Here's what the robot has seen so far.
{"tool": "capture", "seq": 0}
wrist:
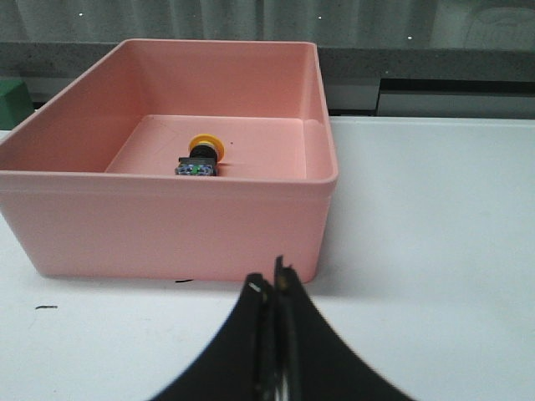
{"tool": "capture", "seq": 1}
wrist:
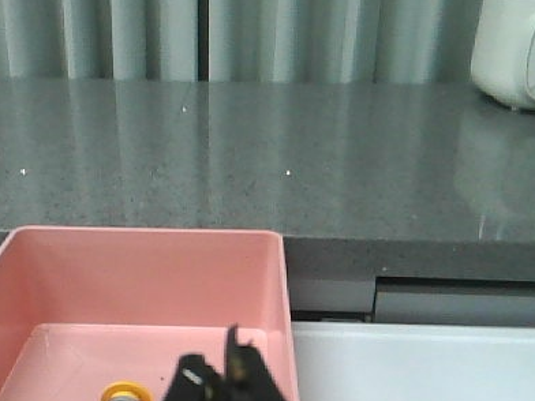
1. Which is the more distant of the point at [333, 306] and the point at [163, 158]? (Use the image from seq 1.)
The point at [163, 158]
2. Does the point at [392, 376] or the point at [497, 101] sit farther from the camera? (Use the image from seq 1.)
The point at [497, 101]
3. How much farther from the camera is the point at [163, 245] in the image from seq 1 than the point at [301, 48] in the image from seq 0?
8.0 centimeters
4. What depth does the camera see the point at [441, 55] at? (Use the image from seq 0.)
52.8 centimeters
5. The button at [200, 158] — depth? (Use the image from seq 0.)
41.1 centimeters
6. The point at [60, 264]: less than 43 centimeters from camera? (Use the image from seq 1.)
No
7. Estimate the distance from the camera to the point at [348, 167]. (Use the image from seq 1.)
80.0 centimeters
